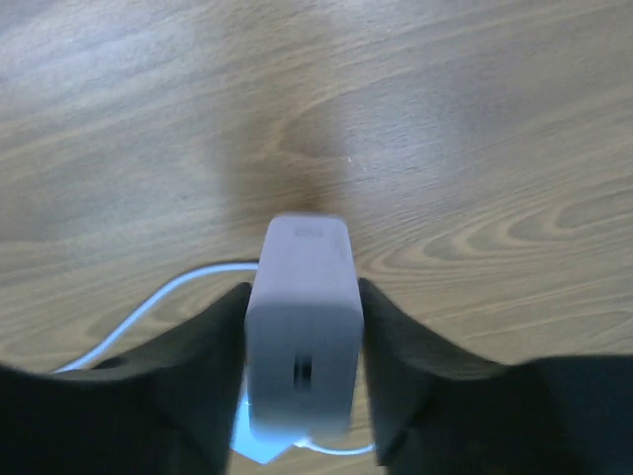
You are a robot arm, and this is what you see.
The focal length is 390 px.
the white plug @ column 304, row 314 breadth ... 1.3 inches
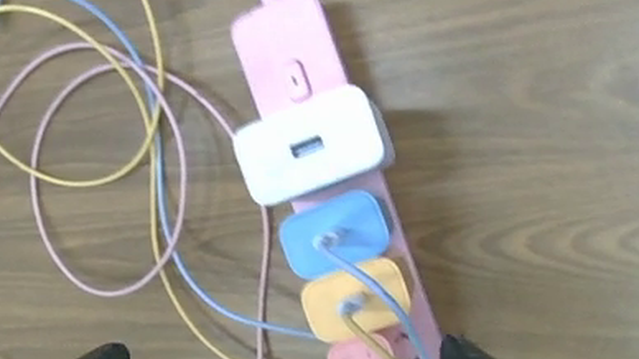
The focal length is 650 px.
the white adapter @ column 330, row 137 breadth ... 1.3 inches
